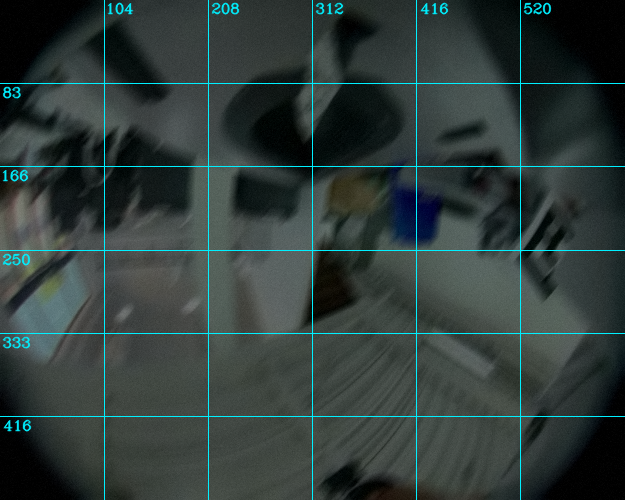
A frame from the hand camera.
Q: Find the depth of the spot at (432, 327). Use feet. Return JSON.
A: {"result_ft": 8.0}
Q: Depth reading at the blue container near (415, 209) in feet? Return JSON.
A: {"result_ft": 0.4}
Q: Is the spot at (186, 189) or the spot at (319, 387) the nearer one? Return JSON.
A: {"result": "spot at (186, 189)"}
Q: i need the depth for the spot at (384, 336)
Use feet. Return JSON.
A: {"result_ft": 6.8}
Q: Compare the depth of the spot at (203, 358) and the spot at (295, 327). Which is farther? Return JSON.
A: {"result": "spot at (295, 327)"}
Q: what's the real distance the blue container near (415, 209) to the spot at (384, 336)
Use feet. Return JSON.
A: {"result_ft": 8.6}
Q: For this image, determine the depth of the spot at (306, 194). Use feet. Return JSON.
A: {"result_ft": 4.7}
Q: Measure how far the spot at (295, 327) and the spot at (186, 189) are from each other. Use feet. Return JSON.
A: {"result_ft": 6.2}
